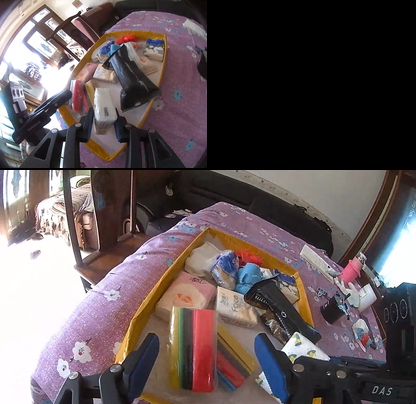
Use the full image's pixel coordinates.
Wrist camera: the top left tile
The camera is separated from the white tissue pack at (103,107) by 99 millimetres.
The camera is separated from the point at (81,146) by 153 millimetres.
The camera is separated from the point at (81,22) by 851 millimetres.
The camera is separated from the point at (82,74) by 231 millimetres.
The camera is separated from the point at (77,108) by 192 millimetres.
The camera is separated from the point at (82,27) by 958 millimetres.
